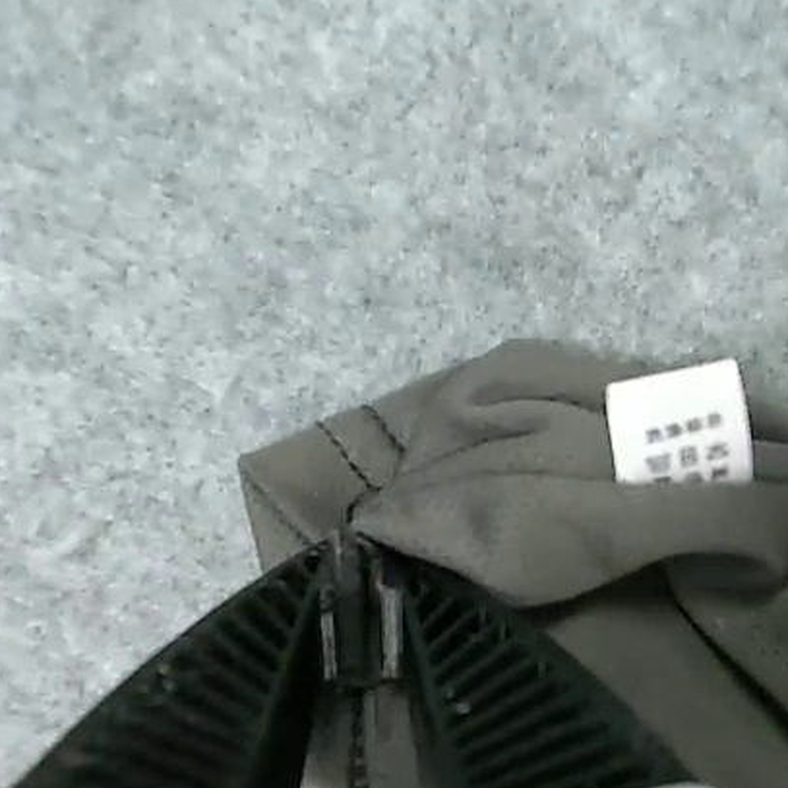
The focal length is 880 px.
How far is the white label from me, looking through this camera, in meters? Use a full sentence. The distance between the camera and the white label comes out to 0.117 m.
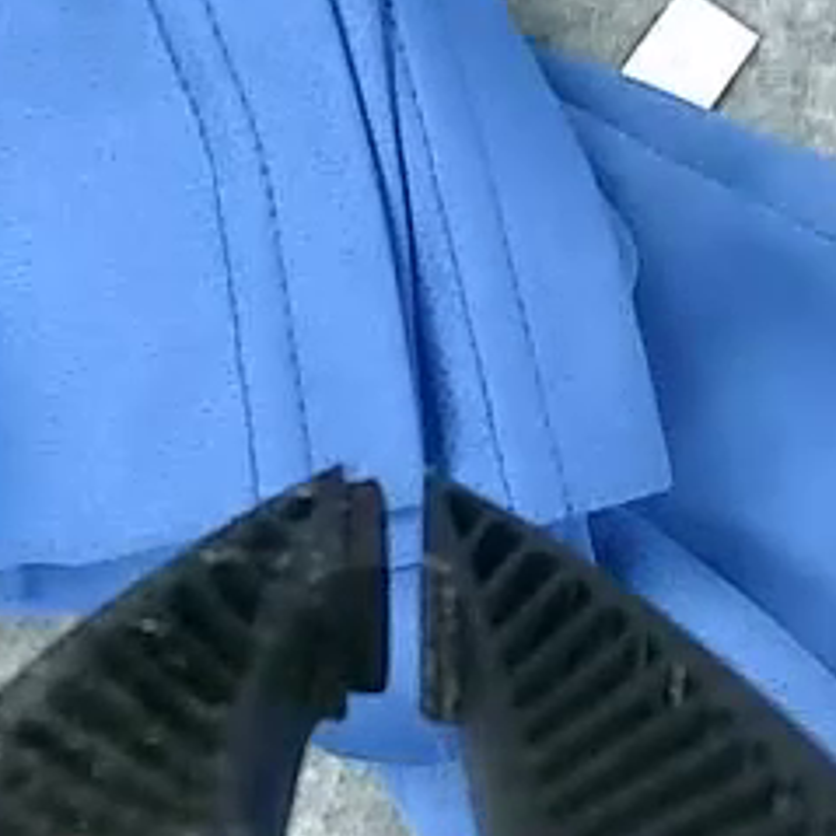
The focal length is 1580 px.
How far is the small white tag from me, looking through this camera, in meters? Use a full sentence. The distance between the camera and the small white tag comes out to 0.233 m.
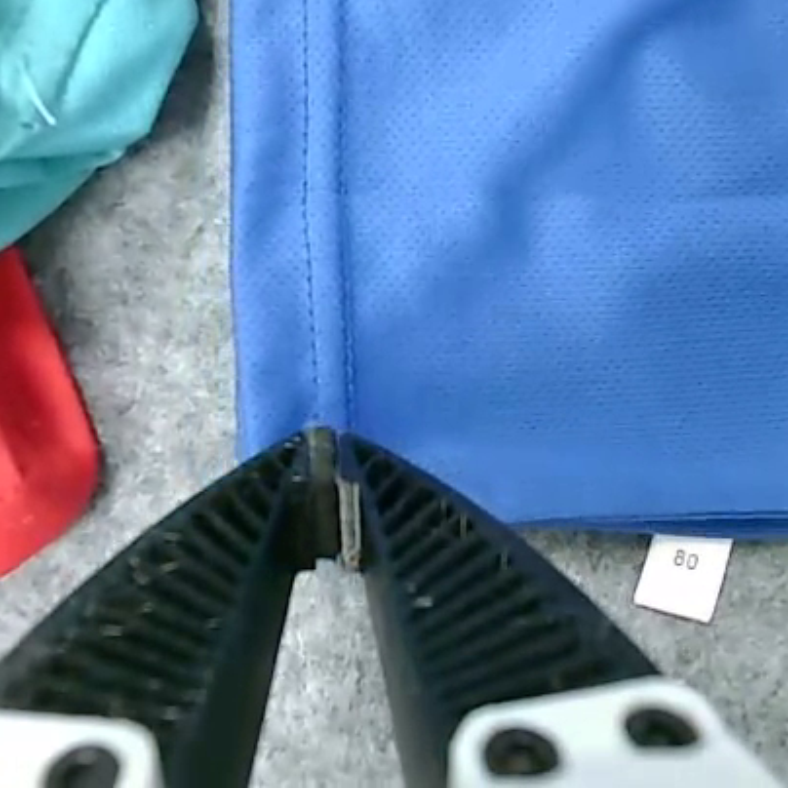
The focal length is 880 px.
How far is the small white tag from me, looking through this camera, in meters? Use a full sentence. The distance between the camera and the small white tag comes out to 0.152 m.
